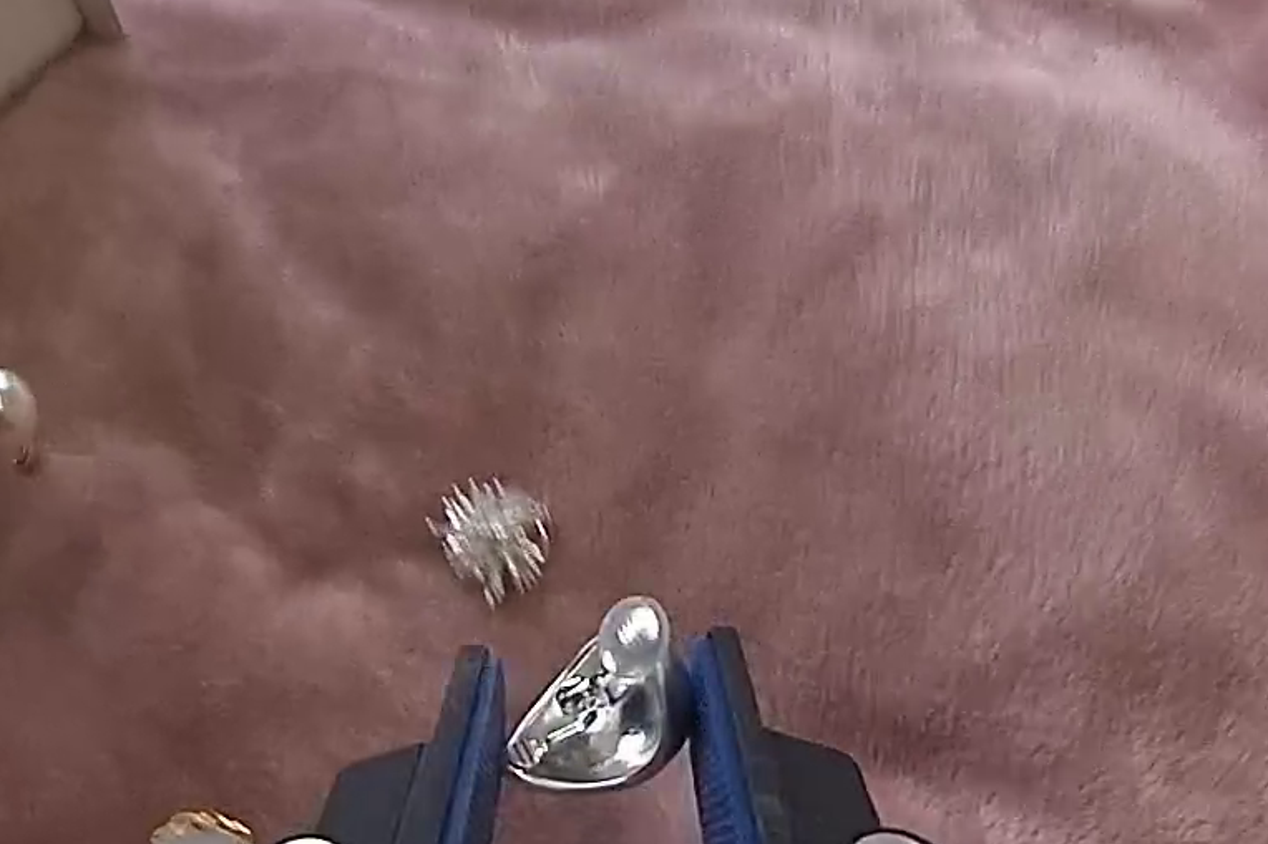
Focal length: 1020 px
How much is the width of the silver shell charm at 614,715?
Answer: 0.9 in
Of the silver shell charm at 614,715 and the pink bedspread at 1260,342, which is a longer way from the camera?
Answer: The pink bedspread
